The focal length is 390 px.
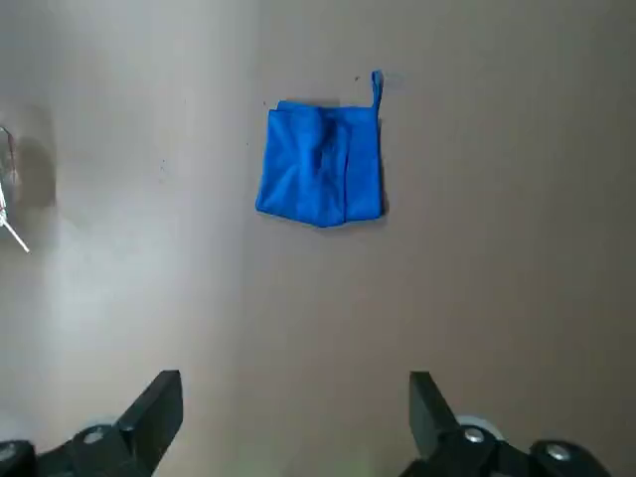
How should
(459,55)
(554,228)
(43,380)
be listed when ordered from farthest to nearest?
(43,380) > (554,228) > (459,55)

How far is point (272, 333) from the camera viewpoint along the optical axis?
1.832 ft

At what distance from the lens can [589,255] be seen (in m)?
0.533

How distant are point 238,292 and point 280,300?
0.202 ft

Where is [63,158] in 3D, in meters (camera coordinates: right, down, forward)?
(-0.343, -0.110, 0.511)

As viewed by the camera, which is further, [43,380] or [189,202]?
[43,380]

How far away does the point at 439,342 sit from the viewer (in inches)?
22.04

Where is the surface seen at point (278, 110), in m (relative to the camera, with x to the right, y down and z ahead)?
(-0.051, -0.164, 0.488)

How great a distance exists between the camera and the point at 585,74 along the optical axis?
0.487 metres

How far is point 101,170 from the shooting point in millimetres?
514

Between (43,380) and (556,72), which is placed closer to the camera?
(556,72)

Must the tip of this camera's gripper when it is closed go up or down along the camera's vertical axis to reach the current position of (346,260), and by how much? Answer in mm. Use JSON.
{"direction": "up", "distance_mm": 26}

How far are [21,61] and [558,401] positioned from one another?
2.903 feet

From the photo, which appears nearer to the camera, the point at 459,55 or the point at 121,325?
the point at 459,55

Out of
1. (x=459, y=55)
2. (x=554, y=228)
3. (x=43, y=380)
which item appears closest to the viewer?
(x=459, y=55)

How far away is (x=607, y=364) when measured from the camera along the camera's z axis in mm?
565

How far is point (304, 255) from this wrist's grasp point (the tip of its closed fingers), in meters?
0.382

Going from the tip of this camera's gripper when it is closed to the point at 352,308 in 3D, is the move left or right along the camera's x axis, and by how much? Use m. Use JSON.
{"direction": "right", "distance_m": 0.056}

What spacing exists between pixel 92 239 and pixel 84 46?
0.251 m

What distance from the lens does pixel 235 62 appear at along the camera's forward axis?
487 mm

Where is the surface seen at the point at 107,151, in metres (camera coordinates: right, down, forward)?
(-0.282, -0.118, 0.509)

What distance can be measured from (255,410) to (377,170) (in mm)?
399

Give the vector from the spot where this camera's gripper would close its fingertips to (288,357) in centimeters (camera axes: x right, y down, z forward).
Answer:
(-3.7, 11.8, 41.0)

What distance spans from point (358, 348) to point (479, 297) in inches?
7.41

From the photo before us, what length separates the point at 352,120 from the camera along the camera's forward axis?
495 millimetres

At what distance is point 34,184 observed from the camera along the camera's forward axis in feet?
1.698

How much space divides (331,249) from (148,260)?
0.842ft
